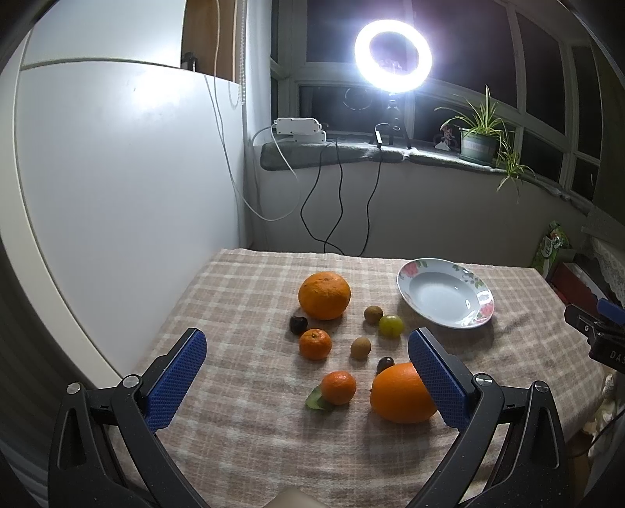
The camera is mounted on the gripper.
**Question:** Can you tell me whether the point at (370, 444) or the point at (495, 175) is closer to the camera?
**Answer:** point at (370, 444)

**Question:** Give me the depth of the point at (506, 260). (Unit: inches) Leave out the unit.
**Answer:** 29.1

**Question:** What is the direct line distance between the point at (369, 376) and the point at (217, 83) (inches)? Leave out the unit.
**Answer:** 25.0

**Question:** Which is closest to the camera between the point at (217, 83) and the point at (291, 163)?
**Answer:** point at (217, 83)

**Question:** Give the depth of the point at (117, 318) relative to the camera. (Unit: inches) Leave out the unit.
**Answer:** 9.3

**Question:** how far is it the point at (370, 444) to the point at (495, 175)
(Unit: inches) Leave out the unit.
**Answer:** 32.7

